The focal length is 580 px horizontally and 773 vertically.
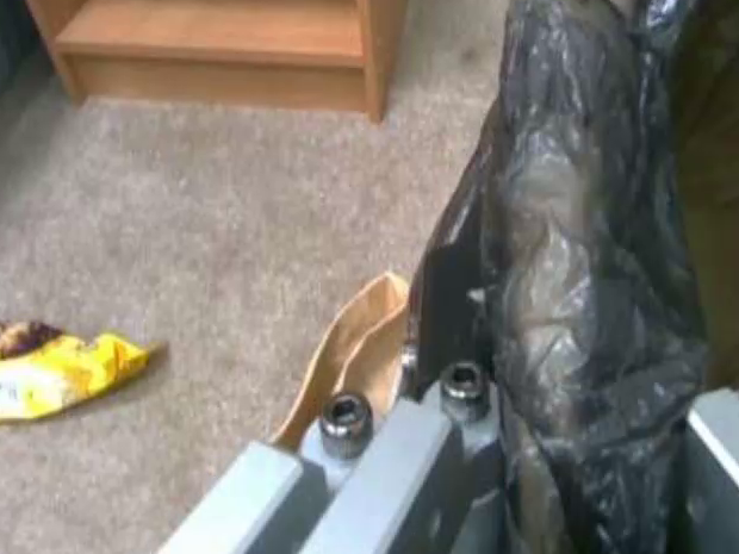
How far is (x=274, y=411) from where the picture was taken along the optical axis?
50.0cm

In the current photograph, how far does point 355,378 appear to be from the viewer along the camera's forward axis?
1.492 feet

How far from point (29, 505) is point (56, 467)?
0.026m

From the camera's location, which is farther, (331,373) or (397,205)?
(397,205)

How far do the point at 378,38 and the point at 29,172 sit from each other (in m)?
0.402

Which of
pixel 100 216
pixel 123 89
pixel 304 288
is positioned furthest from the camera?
pixel 123 89

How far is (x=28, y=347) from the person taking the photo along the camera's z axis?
20.16 inches

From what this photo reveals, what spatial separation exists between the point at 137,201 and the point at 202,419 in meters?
0.236

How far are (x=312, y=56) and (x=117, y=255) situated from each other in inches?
9.91

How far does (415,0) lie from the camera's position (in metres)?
0.819

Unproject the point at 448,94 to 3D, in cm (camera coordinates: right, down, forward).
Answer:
(9.6, -16.3, 69.8)

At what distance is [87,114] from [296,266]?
0.340m

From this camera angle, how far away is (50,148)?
0.714m

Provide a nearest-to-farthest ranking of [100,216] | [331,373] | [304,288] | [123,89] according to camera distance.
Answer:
[331,373] → [304,288] → [100,216] → [123,89]

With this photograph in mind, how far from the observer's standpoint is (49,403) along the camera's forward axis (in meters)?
0.507

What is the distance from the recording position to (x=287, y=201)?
2.060 ft

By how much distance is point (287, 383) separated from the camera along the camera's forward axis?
0.512 metres

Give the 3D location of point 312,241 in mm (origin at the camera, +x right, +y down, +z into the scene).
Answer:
(-54, -26, 595)

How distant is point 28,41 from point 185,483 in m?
0.576

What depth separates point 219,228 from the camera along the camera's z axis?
61.9 cm

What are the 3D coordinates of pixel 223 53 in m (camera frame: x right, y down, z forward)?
(-0.161, -0.187, 0.674)

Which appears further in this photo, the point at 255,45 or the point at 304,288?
the point at 255,45

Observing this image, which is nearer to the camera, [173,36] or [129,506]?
[129,506]
